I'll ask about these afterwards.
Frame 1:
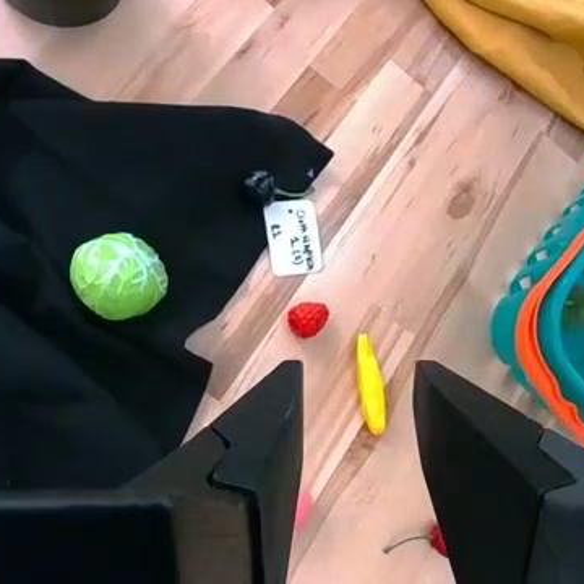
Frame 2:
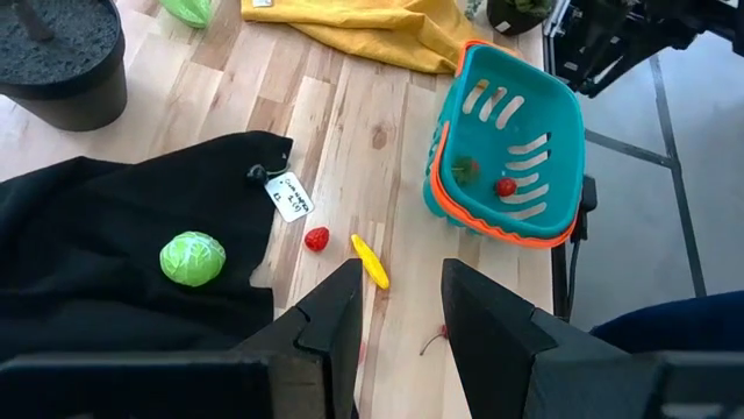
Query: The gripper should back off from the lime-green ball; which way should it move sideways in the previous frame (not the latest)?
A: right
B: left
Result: A
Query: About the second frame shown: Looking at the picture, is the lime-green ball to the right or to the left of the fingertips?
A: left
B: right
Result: A
